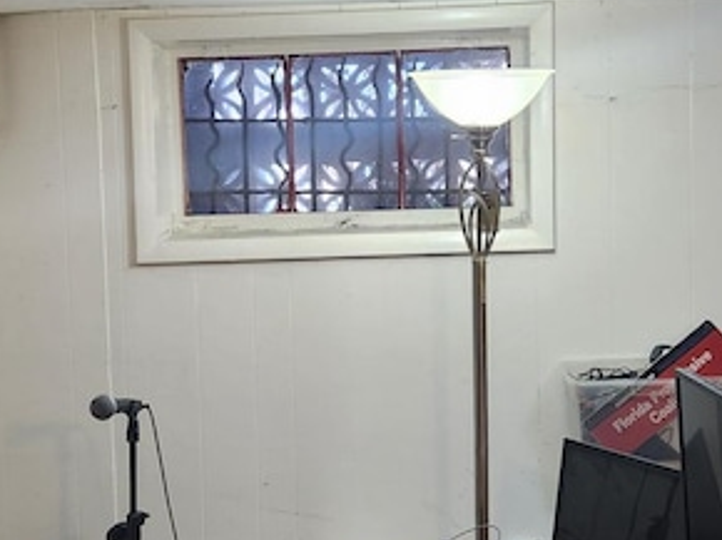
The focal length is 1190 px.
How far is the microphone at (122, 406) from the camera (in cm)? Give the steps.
Edges: (88, 407), (149, 407)
Physical size across the line of sight: about 14.9 cm
Apparent size = 149 - 88 = 61 px
Depth = focal length * physical size / apparent size = 1190 * 14.9 / 61 = 290.7 cm
